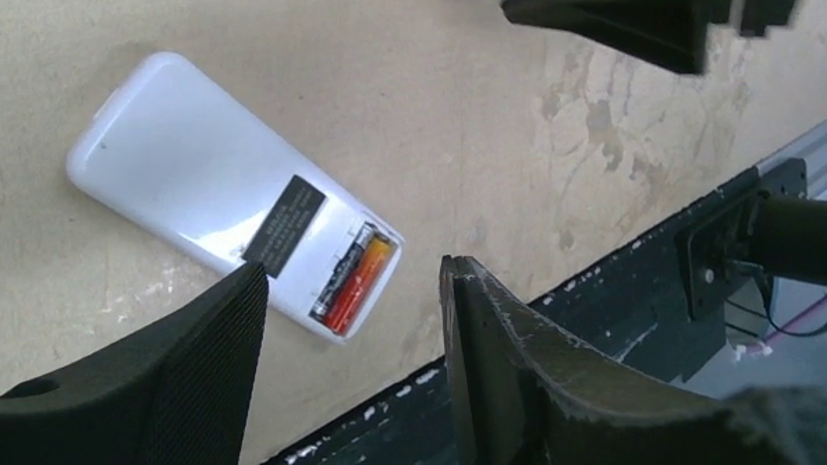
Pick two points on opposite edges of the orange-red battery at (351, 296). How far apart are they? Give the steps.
True span ≈ 4.3 cm
Opposite edges: (332, 329), (386, 240)
Apparent span = √((386 - 332)² + (329 - 240)²) = 104 px
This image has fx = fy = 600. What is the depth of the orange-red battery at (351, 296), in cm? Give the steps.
Depth = focal length · true span / apparent span = 600 · 4.3 / 104 = 24.8 cm
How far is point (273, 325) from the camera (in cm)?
24.4
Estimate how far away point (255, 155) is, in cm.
21.4
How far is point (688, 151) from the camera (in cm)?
42.7
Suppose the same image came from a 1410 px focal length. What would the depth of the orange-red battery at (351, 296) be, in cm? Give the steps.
Depth = focal length · true span / apparent span = 1410 · 4.3 / 104 = 58.3 cm
